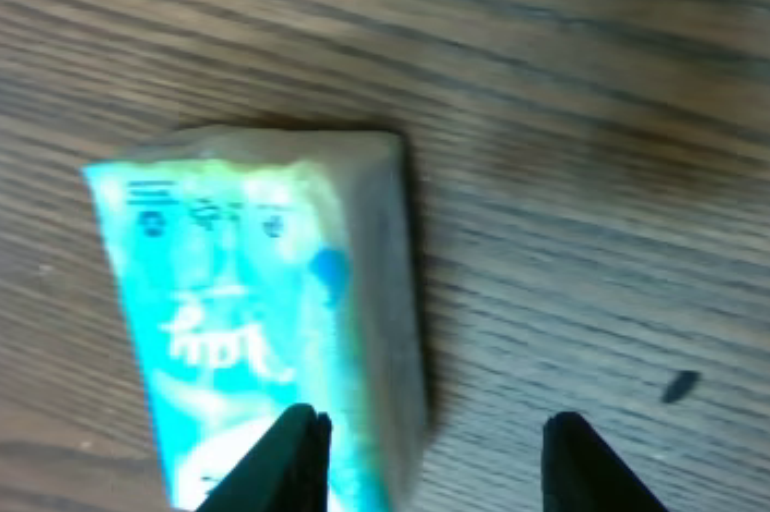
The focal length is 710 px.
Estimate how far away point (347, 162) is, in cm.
11.7
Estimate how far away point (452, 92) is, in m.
0.125
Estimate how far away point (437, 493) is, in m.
0.155
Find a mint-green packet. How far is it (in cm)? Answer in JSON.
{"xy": [251, 214], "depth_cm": 11.4}
